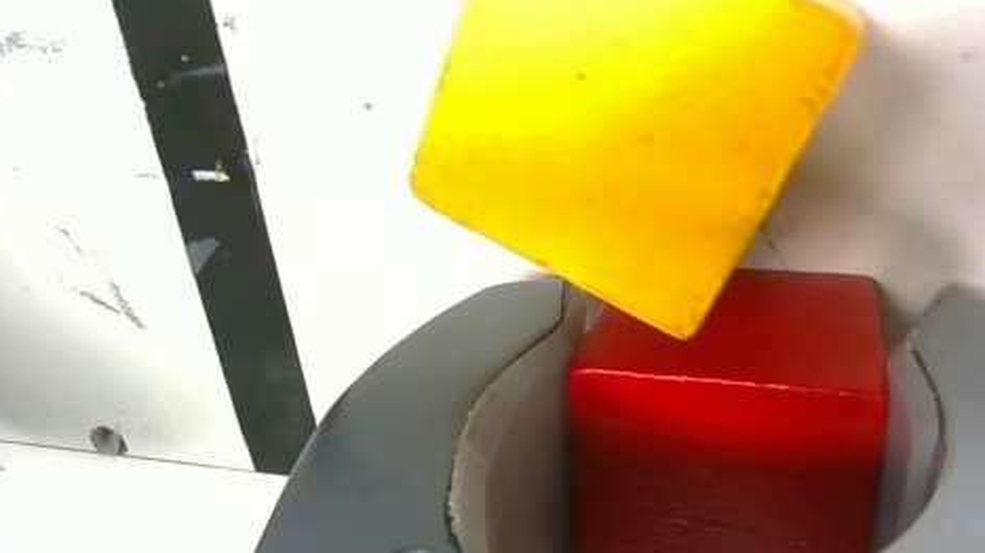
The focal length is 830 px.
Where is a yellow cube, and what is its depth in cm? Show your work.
Location: (640, 77)
Endpoints: (461, 17), (783, 179)
Size in the image = √((783 - 461)² + (179 - 17)²) = 360 px
Actual size ≈ 4.0 cm
Depth = focal length · actual size / size in the image = 830 · 4.0 / 360 = 9.2 cm
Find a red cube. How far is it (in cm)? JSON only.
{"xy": [724, 446], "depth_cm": 10.5}
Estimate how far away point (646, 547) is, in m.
0.12
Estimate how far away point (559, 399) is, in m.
0.11
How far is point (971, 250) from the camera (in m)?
0.13
